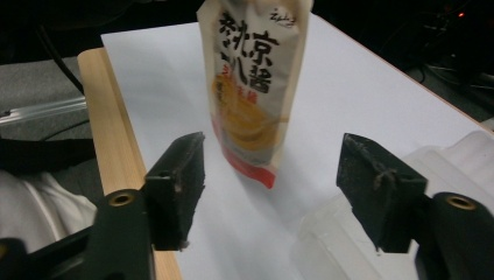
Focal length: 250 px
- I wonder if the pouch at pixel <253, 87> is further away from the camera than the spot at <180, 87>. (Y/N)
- N
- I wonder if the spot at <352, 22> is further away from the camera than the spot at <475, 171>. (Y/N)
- Y
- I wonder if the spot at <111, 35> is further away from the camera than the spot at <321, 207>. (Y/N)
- Y
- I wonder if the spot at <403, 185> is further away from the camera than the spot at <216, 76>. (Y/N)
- N
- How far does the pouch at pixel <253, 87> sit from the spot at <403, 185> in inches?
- Roughly 4.3 inches.
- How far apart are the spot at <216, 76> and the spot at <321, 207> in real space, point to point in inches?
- Around 5.8 inches, point to point.
